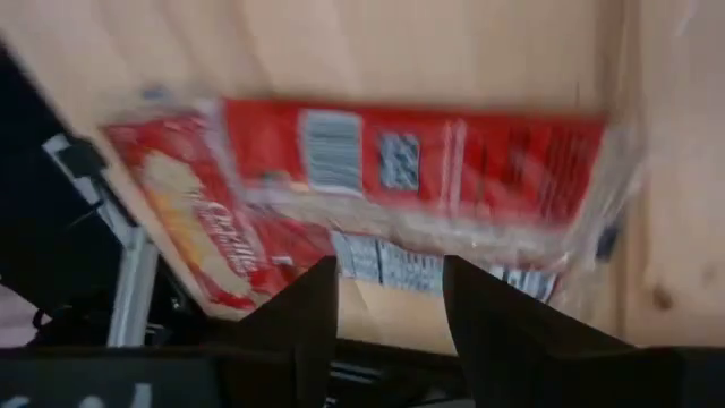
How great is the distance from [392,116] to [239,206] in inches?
4.42

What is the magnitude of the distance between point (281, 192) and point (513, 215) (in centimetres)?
11.8

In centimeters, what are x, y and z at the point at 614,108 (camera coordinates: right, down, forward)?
(8.4, -3.2, 12.1)

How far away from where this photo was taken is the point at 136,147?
0.727 feet

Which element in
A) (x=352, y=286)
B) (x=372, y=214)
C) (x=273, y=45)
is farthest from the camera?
(x=352, y=286)

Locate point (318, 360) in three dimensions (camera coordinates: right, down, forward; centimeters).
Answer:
(-0.9, 3.3, 7.9)

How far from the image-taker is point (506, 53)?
0.408 feet

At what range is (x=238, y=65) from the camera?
16.9 centimetres

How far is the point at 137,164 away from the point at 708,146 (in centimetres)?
27.5

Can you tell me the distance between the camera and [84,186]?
285 millimetres

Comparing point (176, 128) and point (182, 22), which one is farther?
point (176, 128)

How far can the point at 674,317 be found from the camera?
15.4cm

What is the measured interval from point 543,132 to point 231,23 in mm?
136

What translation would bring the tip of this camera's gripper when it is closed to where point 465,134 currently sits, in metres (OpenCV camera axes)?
(0.030, -0.046, 0.034)

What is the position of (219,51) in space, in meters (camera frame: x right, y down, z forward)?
(-0.066, -0.072, 0.169)

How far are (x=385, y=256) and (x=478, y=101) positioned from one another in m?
0.10

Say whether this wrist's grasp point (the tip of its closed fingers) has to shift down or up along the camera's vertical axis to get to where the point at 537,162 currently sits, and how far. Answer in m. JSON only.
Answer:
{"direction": "up", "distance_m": 0.035}

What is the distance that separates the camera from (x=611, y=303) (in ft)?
0.53

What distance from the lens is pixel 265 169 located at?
0.628 feet

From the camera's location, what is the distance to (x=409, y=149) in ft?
0.51

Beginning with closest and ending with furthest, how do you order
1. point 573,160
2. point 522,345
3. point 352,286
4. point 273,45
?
point 522,345, point 573,160, point 273,45, point 352,286

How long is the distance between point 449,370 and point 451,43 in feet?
0.63

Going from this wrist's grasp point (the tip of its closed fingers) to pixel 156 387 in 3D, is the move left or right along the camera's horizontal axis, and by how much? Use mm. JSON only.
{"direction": "left", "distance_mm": 30}

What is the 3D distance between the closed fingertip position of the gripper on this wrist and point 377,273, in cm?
10.3

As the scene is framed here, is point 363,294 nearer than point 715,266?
No

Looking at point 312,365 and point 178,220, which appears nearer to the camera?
point 312,365

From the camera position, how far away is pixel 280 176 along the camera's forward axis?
0.631 ft
